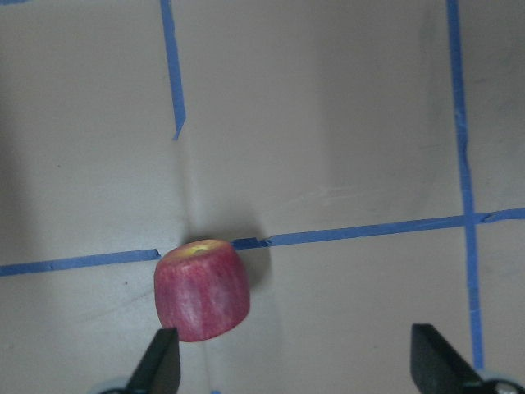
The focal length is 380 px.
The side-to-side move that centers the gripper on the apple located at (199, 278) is 0.06 m to the left.
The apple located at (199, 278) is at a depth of 0.28 m.
